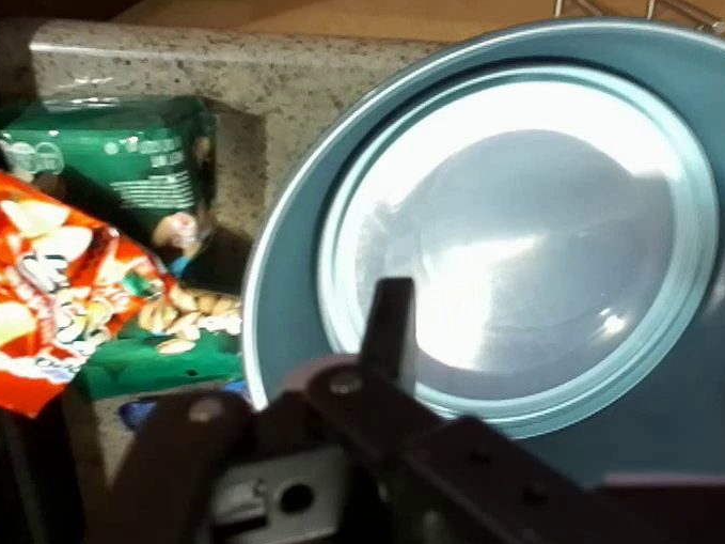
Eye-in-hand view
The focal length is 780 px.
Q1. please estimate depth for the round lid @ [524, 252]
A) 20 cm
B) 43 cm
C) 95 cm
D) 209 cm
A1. B

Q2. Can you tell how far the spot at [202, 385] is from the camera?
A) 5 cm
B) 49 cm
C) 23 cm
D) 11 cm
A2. B

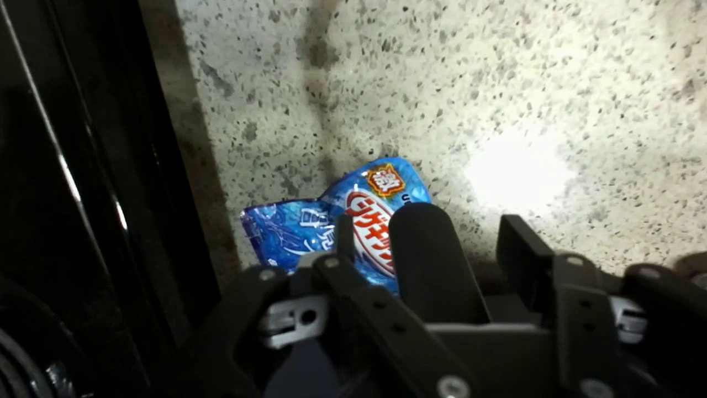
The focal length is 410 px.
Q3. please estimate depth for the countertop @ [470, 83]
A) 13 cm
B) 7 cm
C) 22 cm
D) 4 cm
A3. C

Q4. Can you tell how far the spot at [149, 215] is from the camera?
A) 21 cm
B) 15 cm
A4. A

